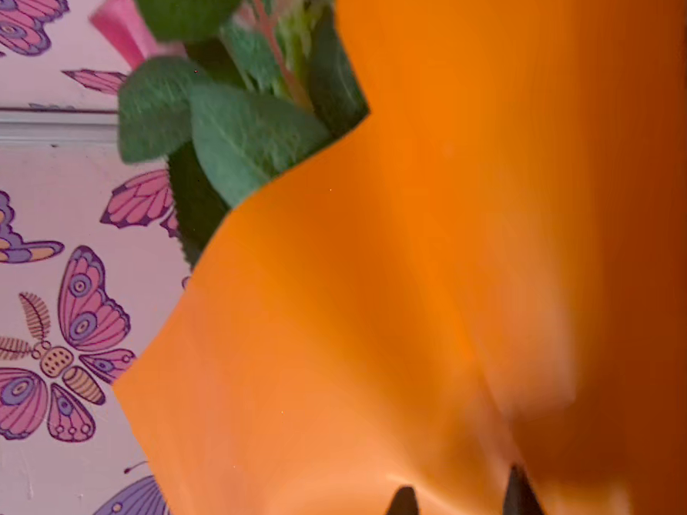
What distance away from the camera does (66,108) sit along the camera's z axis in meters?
0.706

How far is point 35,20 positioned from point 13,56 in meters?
0.090

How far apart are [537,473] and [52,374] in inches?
28.82

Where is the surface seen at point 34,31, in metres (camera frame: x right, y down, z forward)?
(-0.255, -0.185, 0.510)

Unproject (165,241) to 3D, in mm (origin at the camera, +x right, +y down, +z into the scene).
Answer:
(-218, -24, 755)

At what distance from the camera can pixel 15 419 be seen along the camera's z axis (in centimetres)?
70.4

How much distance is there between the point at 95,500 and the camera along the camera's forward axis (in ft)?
2.355

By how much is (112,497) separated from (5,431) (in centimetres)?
13.6

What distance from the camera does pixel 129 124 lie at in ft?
0.508

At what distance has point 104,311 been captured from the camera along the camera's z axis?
0.733 meters

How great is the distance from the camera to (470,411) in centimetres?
9.8

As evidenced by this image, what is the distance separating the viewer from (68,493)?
0.712 m

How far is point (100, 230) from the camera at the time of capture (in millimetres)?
737

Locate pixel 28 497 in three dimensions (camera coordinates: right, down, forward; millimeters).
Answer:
(-336, 248, 703)

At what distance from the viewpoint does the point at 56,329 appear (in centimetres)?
71.9
